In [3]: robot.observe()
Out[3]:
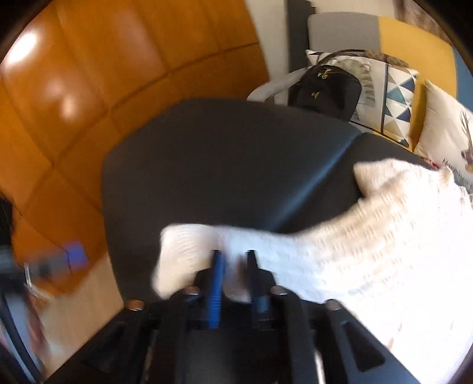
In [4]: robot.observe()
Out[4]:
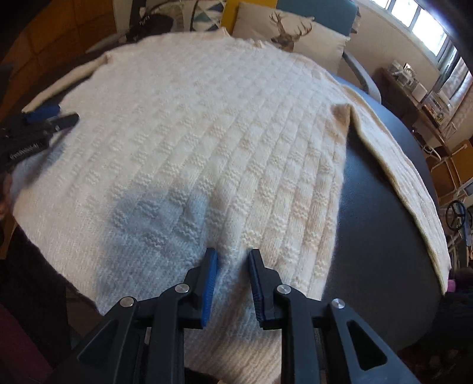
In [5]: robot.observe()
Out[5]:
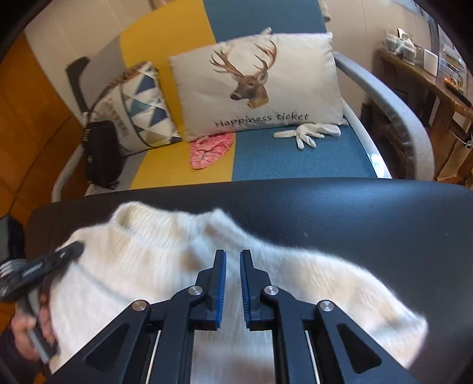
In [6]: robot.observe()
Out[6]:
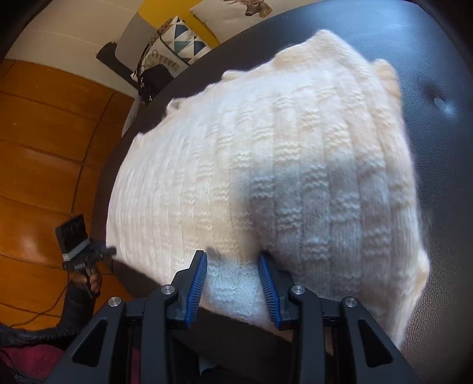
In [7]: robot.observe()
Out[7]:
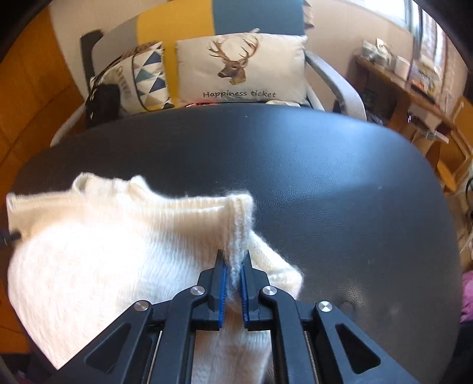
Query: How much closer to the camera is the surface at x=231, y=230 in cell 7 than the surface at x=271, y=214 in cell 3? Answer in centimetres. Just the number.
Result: 11.1
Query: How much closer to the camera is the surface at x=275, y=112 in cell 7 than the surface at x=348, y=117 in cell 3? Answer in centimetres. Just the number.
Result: 21.7
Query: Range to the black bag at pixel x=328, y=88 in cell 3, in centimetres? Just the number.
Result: 51.0
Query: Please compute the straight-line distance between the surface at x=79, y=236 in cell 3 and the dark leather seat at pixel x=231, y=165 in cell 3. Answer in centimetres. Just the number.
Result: 93.7
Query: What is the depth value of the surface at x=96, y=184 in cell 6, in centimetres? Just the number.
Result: 103.6
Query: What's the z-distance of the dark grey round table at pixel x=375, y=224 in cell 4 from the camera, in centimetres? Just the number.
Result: 15.1
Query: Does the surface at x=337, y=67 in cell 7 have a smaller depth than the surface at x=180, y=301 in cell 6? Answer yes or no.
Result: no
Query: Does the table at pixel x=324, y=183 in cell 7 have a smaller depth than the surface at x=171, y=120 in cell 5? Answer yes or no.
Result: yes
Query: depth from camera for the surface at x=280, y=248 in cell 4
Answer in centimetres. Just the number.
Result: 12.8
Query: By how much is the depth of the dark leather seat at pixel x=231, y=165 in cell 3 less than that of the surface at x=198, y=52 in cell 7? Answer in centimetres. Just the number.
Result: 17.5
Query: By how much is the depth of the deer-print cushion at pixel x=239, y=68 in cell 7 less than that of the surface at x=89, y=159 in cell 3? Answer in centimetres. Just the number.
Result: 11.7
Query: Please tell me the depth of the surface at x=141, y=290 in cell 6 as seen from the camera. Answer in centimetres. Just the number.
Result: 27.4
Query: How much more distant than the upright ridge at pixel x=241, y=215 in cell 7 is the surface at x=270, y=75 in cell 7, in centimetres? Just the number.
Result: 39.6
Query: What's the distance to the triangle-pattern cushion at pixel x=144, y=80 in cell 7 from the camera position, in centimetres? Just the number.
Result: 56.0
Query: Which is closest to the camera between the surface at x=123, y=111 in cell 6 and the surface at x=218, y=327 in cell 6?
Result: surface at x=218, y=327 in cell 6
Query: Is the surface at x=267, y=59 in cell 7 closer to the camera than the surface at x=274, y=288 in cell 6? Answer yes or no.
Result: no
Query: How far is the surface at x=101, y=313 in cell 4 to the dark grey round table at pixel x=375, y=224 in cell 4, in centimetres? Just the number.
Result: 26.7
